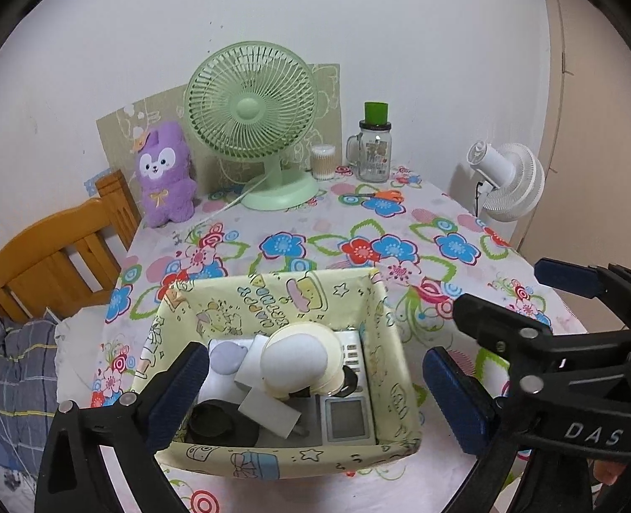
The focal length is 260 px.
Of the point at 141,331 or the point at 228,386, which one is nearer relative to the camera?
the point at 228,386

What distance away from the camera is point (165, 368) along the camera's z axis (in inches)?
6.82

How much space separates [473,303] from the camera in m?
0.097

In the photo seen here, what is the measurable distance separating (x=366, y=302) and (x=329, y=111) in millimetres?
533

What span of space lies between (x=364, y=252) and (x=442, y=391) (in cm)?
30.9

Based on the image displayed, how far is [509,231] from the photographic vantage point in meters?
1.133

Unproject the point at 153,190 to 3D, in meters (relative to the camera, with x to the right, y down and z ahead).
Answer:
(-0.334, -0.141, 0.448)

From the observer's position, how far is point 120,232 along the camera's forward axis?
0.514 m

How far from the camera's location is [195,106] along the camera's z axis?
327 millimetres

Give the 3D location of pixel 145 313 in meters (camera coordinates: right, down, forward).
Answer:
(-0.249, 0.081, 0.312)

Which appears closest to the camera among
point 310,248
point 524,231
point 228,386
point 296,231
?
point 228,386

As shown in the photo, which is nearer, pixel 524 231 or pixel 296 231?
pixel 296 231

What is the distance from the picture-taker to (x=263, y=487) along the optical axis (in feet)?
0.503

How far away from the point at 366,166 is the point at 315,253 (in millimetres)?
282

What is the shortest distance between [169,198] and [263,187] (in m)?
0.203

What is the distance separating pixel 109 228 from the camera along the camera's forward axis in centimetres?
52.4

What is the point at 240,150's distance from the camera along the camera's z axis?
15.42 inches

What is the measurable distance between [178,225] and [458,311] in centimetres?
53.7

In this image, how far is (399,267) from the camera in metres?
0.356

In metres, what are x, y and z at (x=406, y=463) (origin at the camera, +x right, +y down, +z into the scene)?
(0.082, 0.181, 0.163)

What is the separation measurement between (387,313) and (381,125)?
18.01 inches

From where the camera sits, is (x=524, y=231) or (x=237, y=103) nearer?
(x=237, y=103)

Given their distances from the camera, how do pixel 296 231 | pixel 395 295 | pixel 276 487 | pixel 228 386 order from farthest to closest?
pixel 296 231
pixel 395 295
pixel 228 386
pixel 276 487
